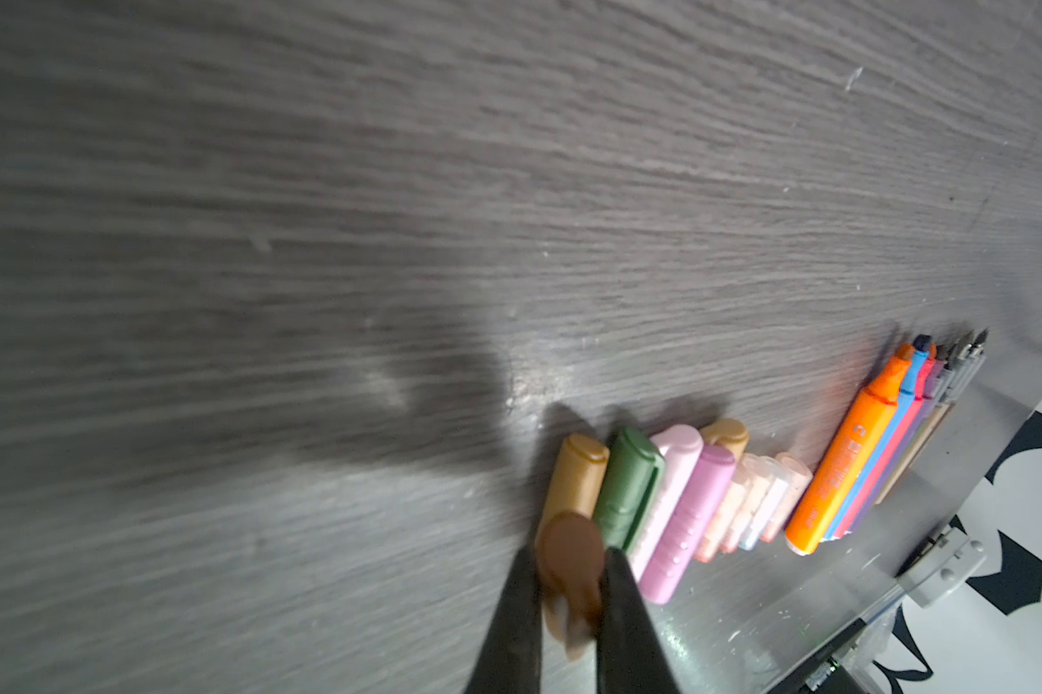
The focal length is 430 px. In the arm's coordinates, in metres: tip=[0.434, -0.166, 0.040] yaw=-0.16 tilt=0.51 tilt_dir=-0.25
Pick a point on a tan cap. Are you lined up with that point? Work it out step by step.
Tan cap: pixel (578, 477)
Spot straight below the gripper: (513, 491)
Offset right in the picture ~ 0.014 m
Offset up in the picture ~ 0.006 m
Picture right, in the arm's axes = (cos(yaw), sin(yaw)) = (cos(-0.16), sin(-0.16)) = (0.987, -0.159)
Picture up, in the arm's axes = (-sin(yaw), cos(yaw)) = (0.159, 0.987)
Move = offset right * picture right + offset up * picture up = 0.014 * (0.987, -0.159) + 0.006 * (0.159, 0.987) = (0.015, 0.004) m
Target = tip + move = (0.434, -0.166) + (0.015, 0.004) = (0.449, -0.162) m
Distance to move = sqrt(0.015**2 + 0.004**2) = 0.016 m
Lined up (within 0.02 m)? 0.016 < 0.02, so yes
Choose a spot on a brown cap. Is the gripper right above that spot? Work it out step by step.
Brown cap: pixel (572, 549)
Spot straight below the gripper: (513, 491)
Offset right in the picture ~ 0.000 m
Offset up in the picture ~ 0.013 m, ignoring height (the point only appears below the landing spot because of the viewpoint)
Picture right, in the arm's axes = (cos(yaw), sin(yaw)) = (cos(-0.16), sin(-0.16)) = (0.987, -0.159)
Picture up, in the arm's axes = (-sin(yaw), cos(yaw)) = (0.159, 0.987)
Move = offset right * picture right + offset up * picture up = 0.000 * (0.987, -0.159) + 0.013 * (0.159, 0.987) = (0.002, 0.013) m
Target = tip + move = (0.434, -0.166) + (0.002, 0.013) = (0.436, -0.153) m
Distance to move = sqrt(0.002**2 + 0.013**2) = 0.013 m
Lined up (within 0.02 m)? 0.013 < 0.02, so yes
